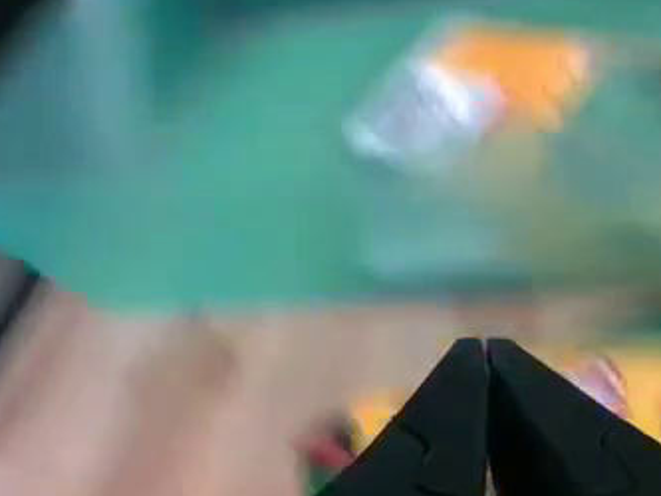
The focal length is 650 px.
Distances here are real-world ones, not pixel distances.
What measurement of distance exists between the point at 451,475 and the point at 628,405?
9.4 cm

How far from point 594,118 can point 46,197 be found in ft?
0.547

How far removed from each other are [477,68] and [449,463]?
19.0 centimetres

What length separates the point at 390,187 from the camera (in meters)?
0.216

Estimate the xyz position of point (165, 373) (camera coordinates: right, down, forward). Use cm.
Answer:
(-5.0, 4.0, 21.2)

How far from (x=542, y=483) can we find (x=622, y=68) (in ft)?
0.625

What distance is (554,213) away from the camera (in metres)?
0.165

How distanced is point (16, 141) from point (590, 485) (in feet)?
0.721

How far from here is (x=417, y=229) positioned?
18.6 cm

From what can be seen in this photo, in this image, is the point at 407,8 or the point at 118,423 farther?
the point at 407,8

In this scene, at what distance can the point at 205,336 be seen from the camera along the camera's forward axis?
21.6 centimetres

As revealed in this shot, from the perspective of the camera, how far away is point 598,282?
170 mm

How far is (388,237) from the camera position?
18.8 cm

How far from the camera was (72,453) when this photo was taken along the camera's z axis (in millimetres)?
206

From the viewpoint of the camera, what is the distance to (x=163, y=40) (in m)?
0.306

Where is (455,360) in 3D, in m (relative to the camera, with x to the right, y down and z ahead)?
(0.019, 0.017, 0.094)

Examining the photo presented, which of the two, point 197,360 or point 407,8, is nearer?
point 197,360

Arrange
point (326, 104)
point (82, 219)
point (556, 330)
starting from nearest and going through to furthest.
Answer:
1. point (556, 330)
2. point (82, 219)
3. point (326, 104)

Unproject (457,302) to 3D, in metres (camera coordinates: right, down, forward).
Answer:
(0.038, 0.016, 0.187)

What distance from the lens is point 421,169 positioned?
0.717ft

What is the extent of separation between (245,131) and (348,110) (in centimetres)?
4.5

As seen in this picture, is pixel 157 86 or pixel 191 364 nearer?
pixel 191 364

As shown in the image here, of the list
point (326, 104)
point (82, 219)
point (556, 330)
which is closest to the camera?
point (556, 330)
